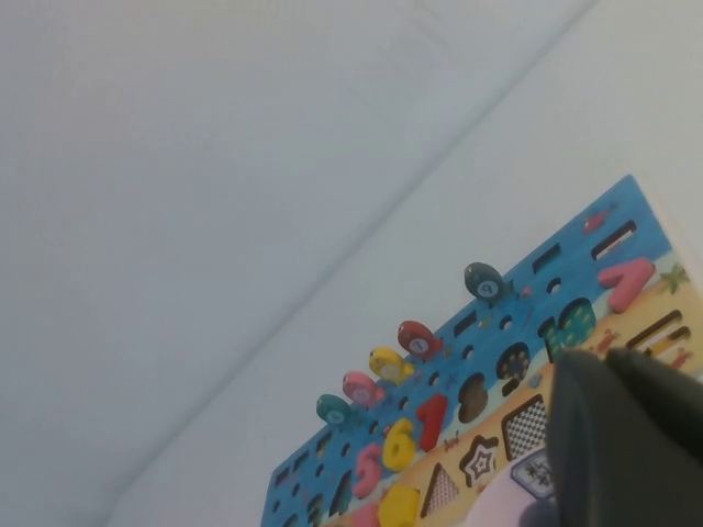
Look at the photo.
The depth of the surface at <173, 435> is 109.1 centimeters.
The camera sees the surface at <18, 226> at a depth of 88.3 centimeters.
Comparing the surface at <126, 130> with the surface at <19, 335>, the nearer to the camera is the surface at <126, 130>.
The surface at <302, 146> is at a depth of 80.5 centimeters.
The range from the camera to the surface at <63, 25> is 74.2 centimeters.
